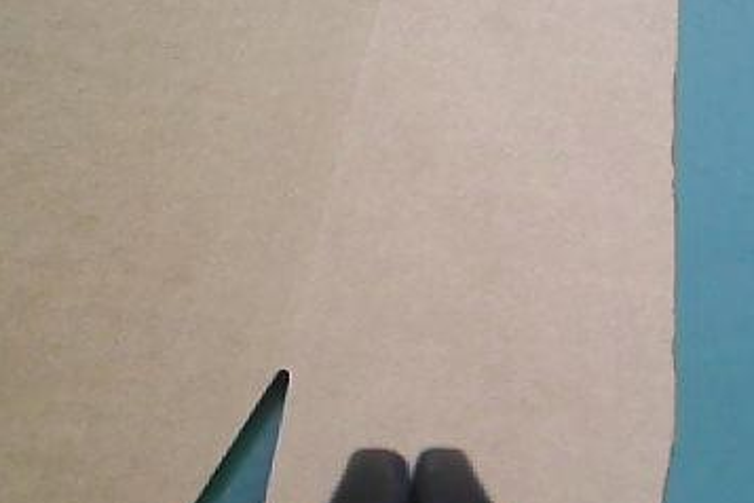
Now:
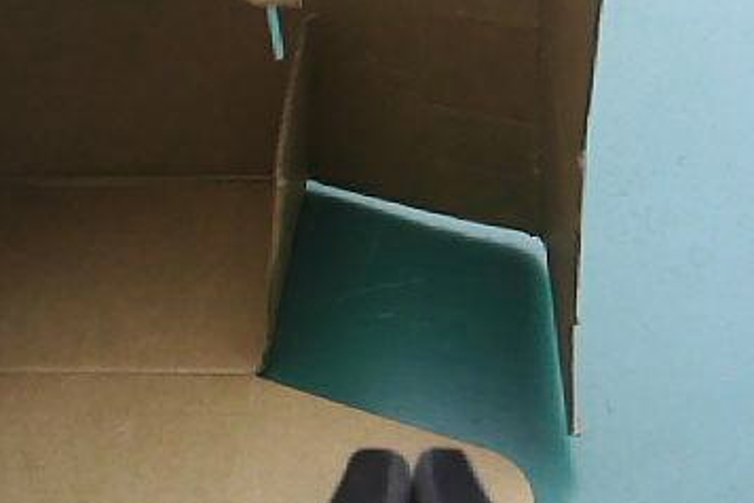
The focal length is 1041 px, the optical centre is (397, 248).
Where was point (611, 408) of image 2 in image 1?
[680, 206]
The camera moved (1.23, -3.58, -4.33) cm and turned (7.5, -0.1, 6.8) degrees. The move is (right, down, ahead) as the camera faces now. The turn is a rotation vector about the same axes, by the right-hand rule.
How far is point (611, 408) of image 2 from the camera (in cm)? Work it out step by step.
In image 1: (680, 206)
Lens distortion: small
Corrected for the turn = (680, 206) rotated by (-7.5, 0.1, -6.8) degrees = (683, 309)
Shift in y = 309 - 408 = -99 px
Pixels from centre = 309 - 248 = 61 px
Depth = (focal length * move down - pixels from centre * move ahead) / shift = (1041 * (-3.58) - 61 * (-4.33)) / (-99) = (-3726.78 - (-264.13)) / (-99) = -3462.65 / (-99) = 35.0 cm
